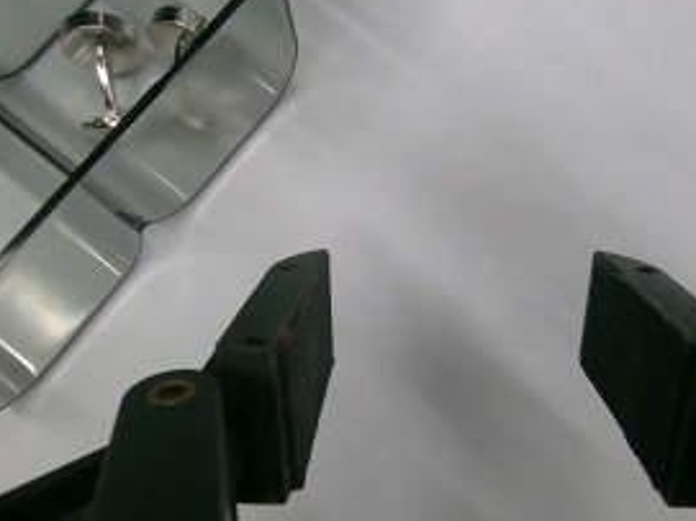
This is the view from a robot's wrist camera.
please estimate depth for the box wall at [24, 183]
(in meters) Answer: 0.157
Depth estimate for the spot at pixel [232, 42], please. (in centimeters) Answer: 12.0
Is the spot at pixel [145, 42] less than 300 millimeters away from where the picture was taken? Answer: yes
